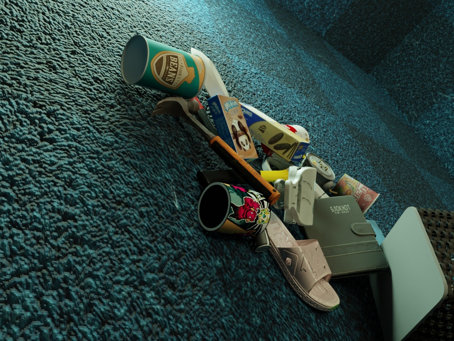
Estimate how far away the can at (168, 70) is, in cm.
91.0
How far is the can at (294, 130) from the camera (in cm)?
114.3
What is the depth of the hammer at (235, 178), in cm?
93.1
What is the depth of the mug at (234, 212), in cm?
76.6
